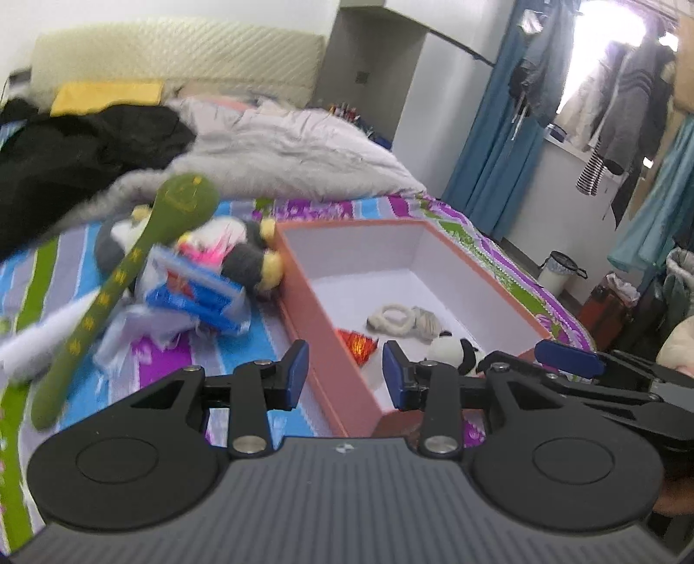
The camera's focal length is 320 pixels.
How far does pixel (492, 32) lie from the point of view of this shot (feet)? 5.5
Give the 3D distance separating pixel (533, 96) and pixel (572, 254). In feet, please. 4.1
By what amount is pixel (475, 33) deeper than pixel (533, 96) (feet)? 1.6
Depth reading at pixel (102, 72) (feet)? 3.7
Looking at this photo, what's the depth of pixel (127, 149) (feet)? 1.9
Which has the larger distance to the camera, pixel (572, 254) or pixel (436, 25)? pixel (572, 254)
